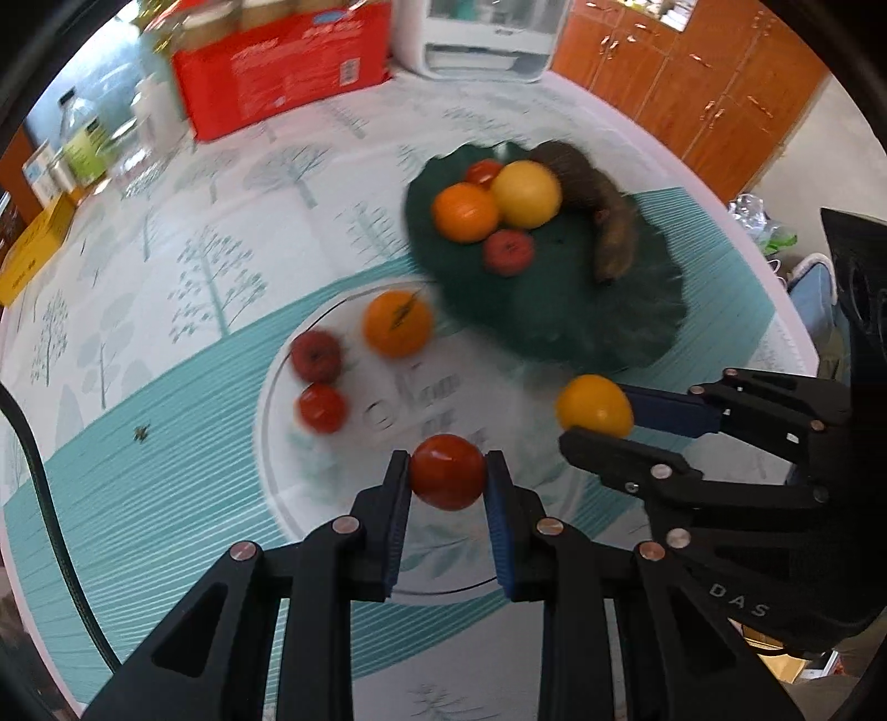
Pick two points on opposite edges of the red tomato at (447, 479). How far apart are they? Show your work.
True size ≈ 2.7 cm
Opposite edges: (447, 433), (447, 511)
Apparent size = 511 - 433 = 78 px
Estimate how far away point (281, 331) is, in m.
0.204
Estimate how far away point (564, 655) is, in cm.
4.1
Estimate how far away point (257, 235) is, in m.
0.230
